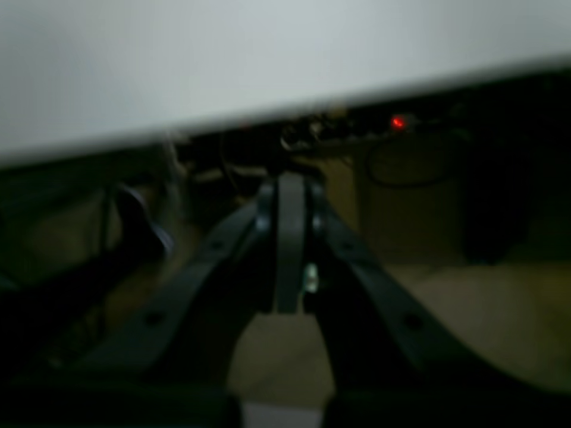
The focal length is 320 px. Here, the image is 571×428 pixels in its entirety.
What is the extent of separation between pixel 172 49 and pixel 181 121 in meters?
0.03

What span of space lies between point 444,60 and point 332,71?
41 millimetres

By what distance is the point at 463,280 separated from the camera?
91.2 centimetres

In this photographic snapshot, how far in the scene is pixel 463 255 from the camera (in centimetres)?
88.9

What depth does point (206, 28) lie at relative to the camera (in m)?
0.14

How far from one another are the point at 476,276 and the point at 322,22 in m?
0.96

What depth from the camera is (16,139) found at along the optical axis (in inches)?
7.43

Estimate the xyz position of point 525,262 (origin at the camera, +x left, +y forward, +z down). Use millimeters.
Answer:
(-635, 852, 128)

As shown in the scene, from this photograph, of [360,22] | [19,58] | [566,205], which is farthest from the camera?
[566,205]

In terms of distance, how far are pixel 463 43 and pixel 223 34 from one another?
0.09 metres

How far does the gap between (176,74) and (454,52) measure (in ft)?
0.38

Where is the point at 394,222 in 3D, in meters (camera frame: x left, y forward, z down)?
(-0.304, 0.908, 0.023)

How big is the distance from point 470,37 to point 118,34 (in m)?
0.15

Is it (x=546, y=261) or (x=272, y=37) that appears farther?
(x=546, y=261)

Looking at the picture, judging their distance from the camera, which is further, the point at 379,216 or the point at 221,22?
the point at 379,216

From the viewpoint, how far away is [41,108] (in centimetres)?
17.6

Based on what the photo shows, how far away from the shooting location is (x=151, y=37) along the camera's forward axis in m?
0.14

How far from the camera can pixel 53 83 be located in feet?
0.55

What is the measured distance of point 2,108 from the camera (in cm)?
18.3

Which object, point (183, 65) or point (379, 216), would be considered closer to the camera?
point (183, 65)

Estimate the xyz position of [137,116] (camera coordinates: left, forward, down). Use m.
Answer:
(0.074, 0.161, -0.049)

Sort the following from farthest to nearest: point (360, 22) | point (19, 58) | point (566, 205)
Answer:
point (566, 205)
point (19, 58)
point (360, 22)

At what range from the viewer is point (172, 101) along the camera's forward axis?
0.15 meters
